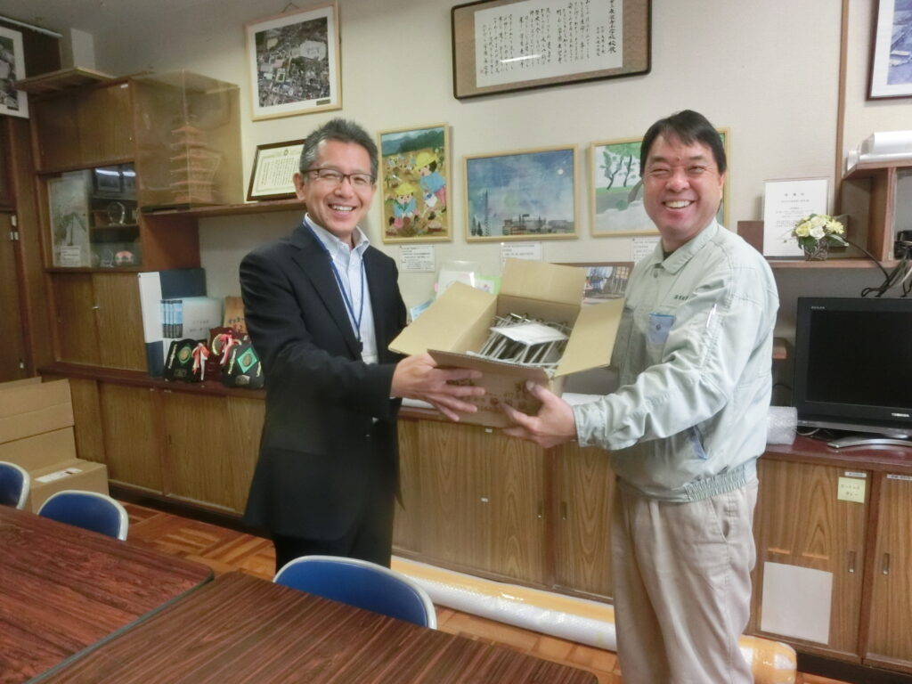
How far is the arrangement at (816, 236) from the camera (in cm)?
208.0
